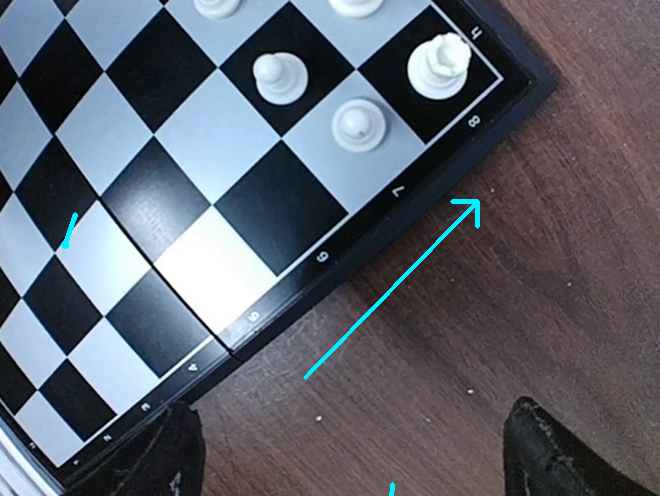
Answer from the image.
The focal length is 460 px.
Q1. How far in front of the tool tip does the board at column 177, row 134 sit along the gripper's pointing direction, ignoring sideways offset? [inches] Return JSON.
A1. {"estimate_in": 2.9}

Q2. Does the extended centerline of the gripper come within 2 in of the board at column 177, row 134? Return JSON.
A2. {"estimate": false}

